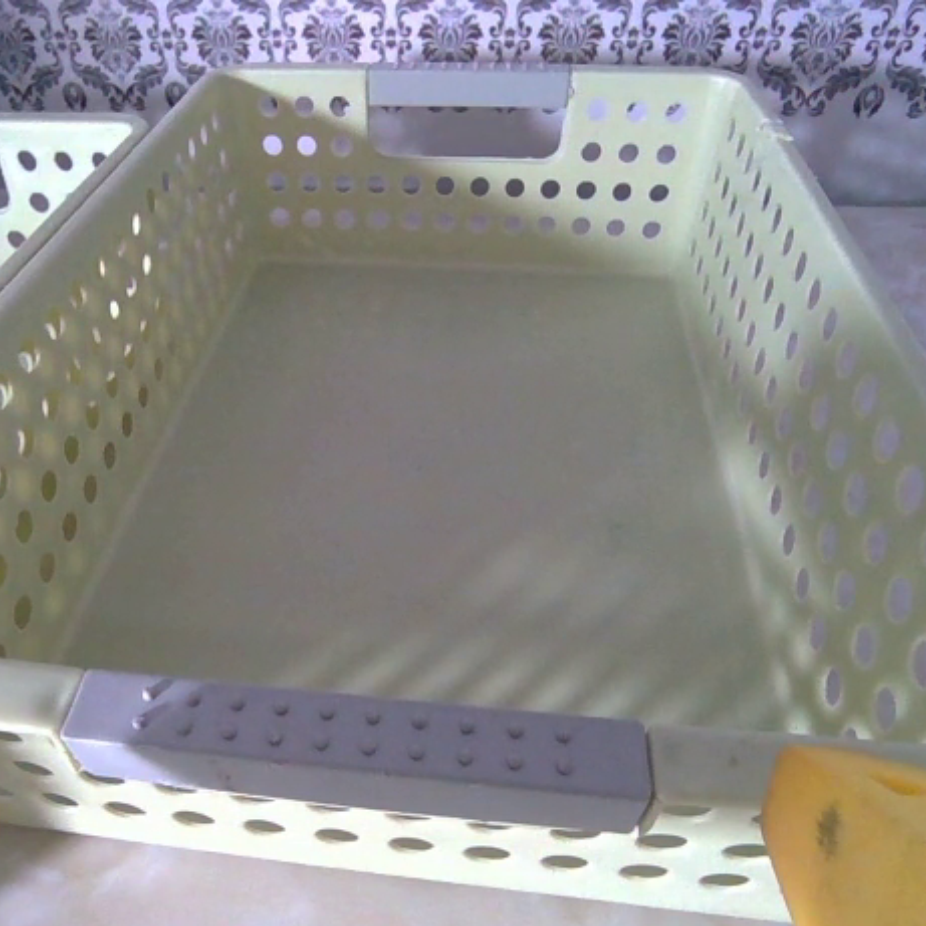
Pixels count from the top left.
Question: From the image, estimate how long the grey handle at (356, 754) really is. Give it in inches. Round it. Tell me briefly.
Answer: At its longest, the grey handle at (356, 754) measures roughly 3 in.

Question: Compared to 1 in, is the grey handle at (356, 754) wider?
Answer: Nope

